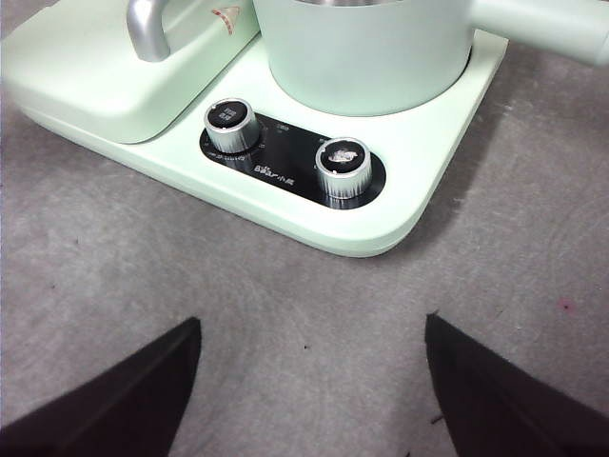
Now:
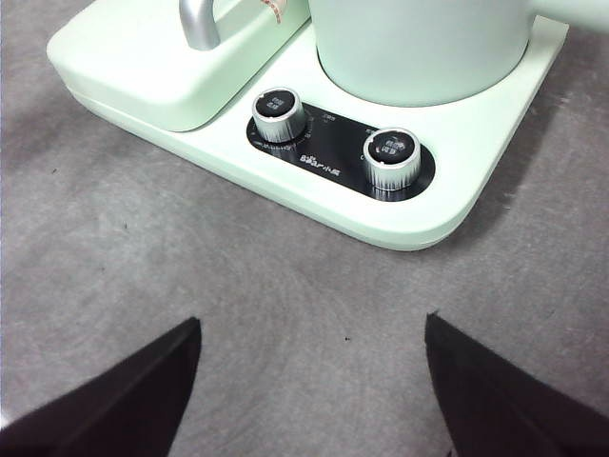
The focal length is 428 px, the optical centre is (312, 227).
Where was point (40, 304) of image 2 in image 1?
out of view
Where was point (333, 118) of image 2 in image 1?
[286, 128]
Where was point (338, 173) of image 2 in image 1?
[292, 183]
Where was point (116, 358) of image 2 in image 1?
[68, 379]
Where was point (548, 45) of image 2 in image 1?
[490, 56]
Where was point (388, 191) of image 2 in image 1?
[342, 200]
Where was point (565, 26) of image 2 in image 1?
[505, 40]
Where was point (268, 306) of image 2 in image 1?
[227, 318]
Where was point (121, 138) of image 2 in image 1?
[71, 151]
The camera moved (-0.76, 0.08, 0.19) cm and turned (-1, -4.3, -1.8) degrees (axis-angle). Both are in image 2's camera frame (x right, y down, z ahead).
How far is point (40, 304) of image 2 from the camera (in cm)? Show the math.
In image 1: out of view, so can't triangulate
Depth ~ 32.1 cm
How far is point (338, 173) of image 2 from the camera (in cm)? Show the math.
In image 1: (292, 183)
Lens distortion: small
Without the rotation = (292, 183) rotated by (1, 4.3, 1.8) degrees = (326, 175)
Disparity in x = 326 - 338 = -12 px
Pixels from centre = 326 - 312 = 14 px
Depth = (focal length * move right - pixels from centre * move ahead) / disparity = (428 * (-0.76) - 14 * 0.19) / (-12) = (-325.28 - 2.66) / (-12) = -327.94 / (-12) = 27.3 cm
